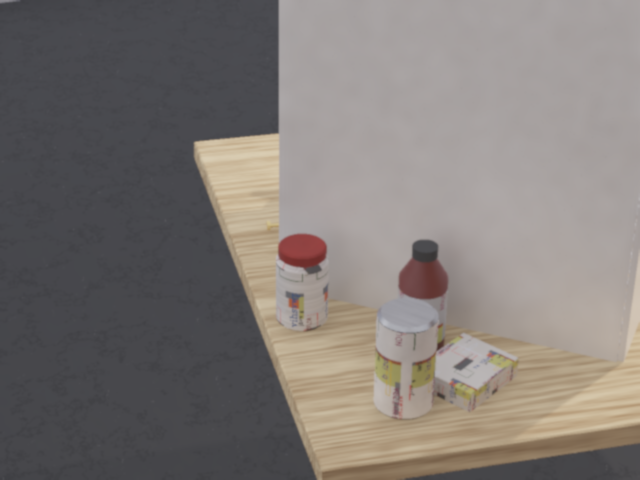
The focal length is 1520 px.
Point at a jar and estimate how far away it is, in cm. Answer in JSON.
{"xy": [302, 282], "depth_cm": 176.6}
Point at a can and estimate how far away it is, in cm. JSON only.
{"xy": [405, 358], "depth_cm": 161.5}
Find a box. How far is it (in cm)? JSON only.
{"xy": [471, 371], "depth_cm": 169.7}
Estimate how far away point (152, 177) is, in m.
3.606
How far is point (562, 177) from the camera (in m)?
1.674
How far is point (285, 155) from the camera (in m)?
1.795
